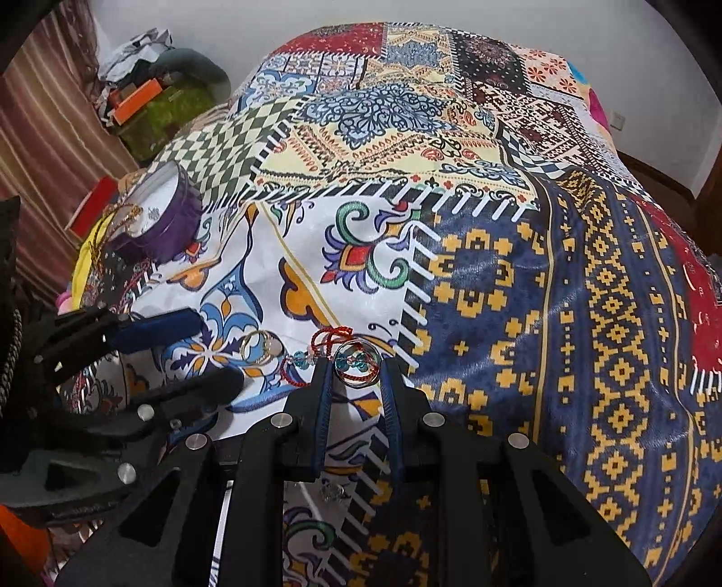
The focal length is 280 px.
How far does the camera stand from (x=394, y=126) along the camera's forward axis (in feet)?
0.592

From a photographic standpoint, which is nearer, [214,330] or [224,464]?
[224,464]

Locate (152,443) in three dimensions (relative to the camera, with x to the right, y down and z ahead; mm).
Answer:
(-71, 52, 70)

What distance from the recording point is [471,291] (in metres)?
0.114

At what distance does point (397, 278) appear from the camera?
0.127m

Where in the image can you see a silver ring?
(359, 358)

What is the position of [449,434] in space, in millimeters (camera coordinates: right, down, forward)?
(28, 39, 69)

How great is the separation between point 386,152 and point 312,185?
0.174 feet

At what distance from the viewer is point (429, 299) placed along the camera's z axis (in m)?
0.120

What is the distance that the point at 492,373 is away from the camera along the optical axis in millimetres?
109

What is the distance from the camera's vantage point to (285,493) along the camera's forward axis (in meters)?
0.097

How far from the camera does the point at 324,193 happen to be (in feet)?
0.462

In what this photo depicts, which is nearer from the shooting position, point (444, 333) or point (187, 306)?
point (444, 333)

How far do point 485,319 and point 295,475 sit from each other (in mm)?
97

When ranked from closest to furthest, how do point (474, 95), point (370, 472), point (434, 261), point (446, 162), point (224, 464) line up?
point (224, 464) < point (370, 472) < point (434, 261) < point (446, 162) < point (474, 95)

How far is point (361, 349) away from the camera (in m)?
0.125

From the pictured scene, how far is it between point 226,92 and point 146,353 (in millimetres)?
1745

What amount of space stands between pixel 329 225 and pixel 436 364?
0.082 metres

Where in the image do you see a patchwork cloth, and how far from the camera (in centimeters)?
(519, 294), 10.9 centimeters
